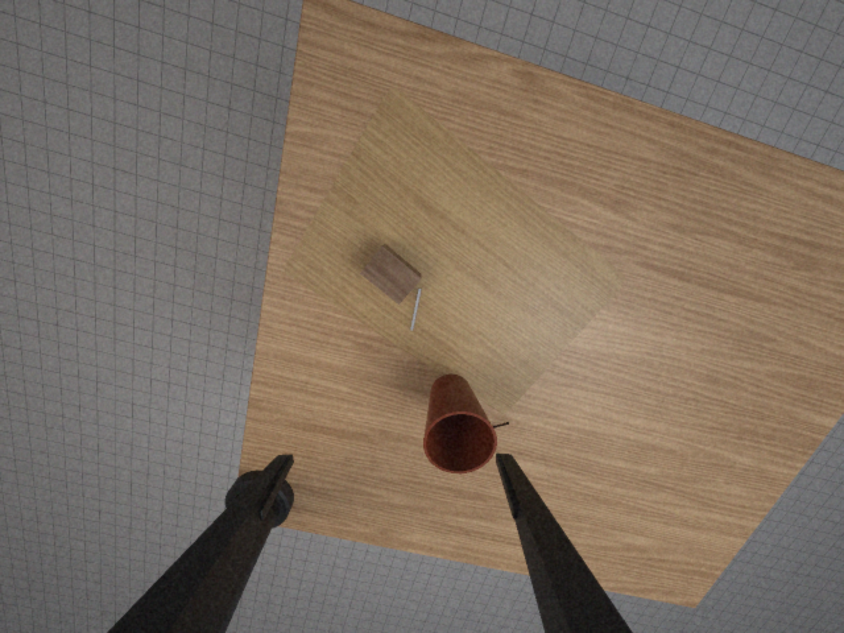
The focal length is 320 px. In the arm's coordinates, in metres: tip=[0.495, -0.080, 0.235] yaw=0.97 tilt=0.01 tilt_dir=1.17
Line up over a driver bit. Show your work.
Driver bit: at (416, 309)
Where the gripper would land: (410, 305)
Offset right in the picture ≈ 0.006 m
Offset up in the picture ≈ -0.004 m
Picture right, in the arm's axes = (cos(yaw), sin(yaw)) = (cos(0.97), sin(0.97)) = (0.565, 0.825)
Picture up, in the arm's axes = (-sin(yaw), cos(yaw)) = (-0.825, 0.565)
Move = offset right · picture right + offset up · picture up = 0.006 · (0.565, 0.825) + (-0.004) · (-0.825, 0.565) = (0.007, 0.003) m
Goal = tip + move = (0.495, -0.080) + (0.007, 0.003) = (0.502, -0.077) m
Distance to move = √(0.007² + 0.003²) = 0.008 m
Lined up to begin with (within 0.02 m)? 0.008 < 0.02, so yes
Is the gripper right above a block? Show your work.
Block: at (392, 273)
Where the gripper would land: (410, 305)
Offset right in the picture ≈ -0.018 m
Offset up in the picture ≈ 0.044 m
Picture right, in the arm's axes = (cos(yaw), sin(yaw)) = (cos(0.97), sin(0.97)) = (0.565, 0.825)
Picture up, in the arm's axes = (-sin(yaw), cos(yaw)) = (-0.825, 0.565)
Move = offset right · picture right + offset up · picture up = -0.018 · (0.565, 0.825) + 0.044 · (-0.825, 0.565) = (-0.046, 0.010) m
Goal = tip + move = (0.495, -0.080) + (-0.046, 0.010) = (0.449, -0.070) m
Distance to move = √((-0.046)² + 0.010²) = 0.047 m
Lined up (within 0.02 m)? 0.047 ≥ 0.02, so no
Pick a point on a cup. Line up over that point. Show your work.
Cup: at (456, 433)
Where the gripper would land: (410, 305)
Offset right in the picture ≈ 0.055 m
Offset up in the picture ≈ -0.146 m
Picture right, in the arm's axes = (cos(yaw), sin(yaw)) = (cos(0.97), sin(0.97)) = (0.565, 0.825)
Picture up, in the arm's axes = (-sin(yaw), cos(yaw)) = (-0.825, 0.565)
Move = offset right · picture right + offset up · picture up = 0.055 · (0.565, 0.825) + (-0.146) · (-0.825, 0.565) = (0.152, -0.037) m
Goal = tip + move = (0.495, -0.080) + (0.152, -0.037) = (0.647, -0.117) m
Distance to move = √(0.152² + (-0.037)²) = 0.156 m
Lined up to begin with (within 0.02 m)? 0.156 ≥ 0.02, so no
